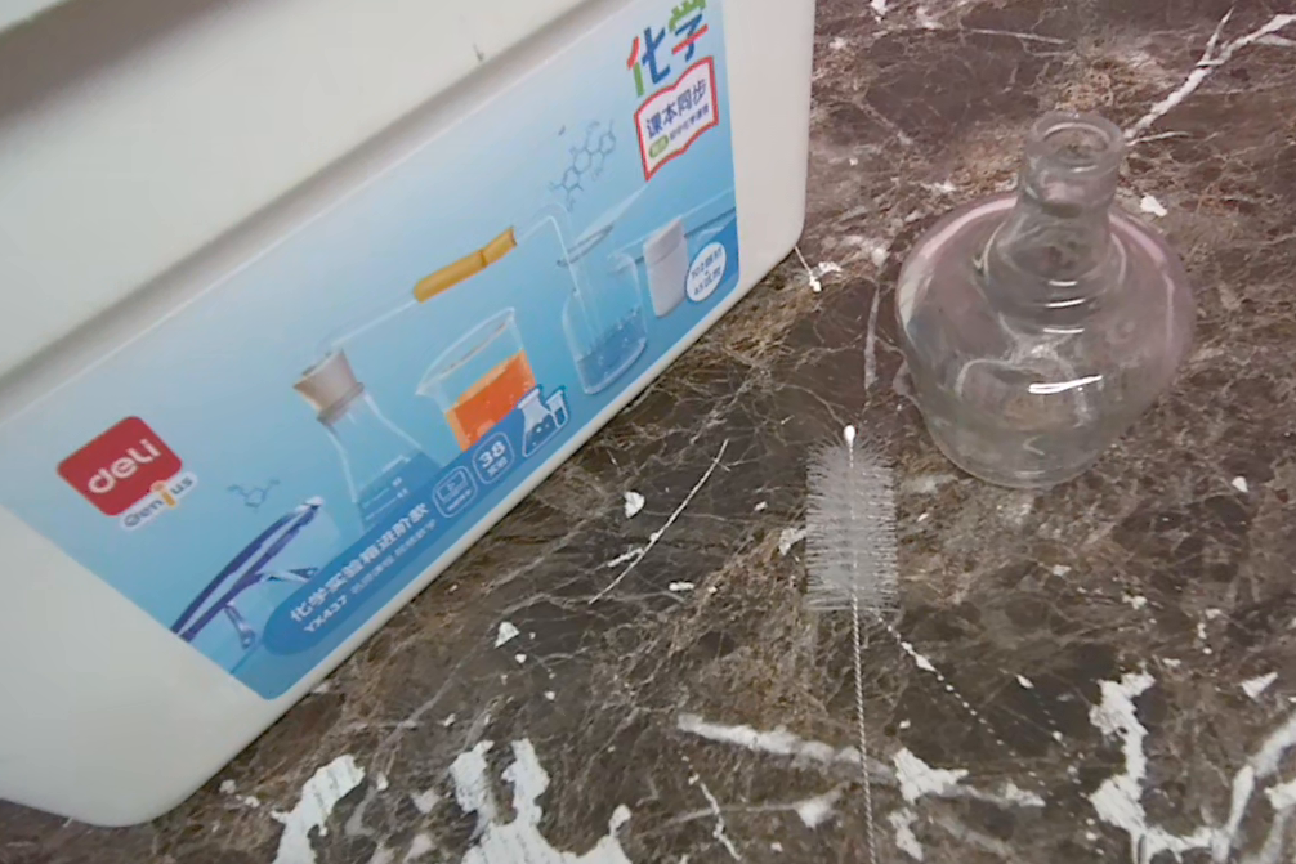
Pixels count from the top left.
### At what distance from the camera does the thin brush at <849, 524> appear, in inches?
about 10.0 in

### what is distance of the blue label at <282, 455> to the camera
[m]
about 0.184 m

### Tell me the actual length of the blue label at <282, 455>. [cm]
about 17.8 cm

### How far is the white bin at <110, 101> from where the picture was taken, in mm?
about 126 mm

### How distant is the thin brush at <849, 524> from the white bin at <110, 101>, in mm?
about 184 mm

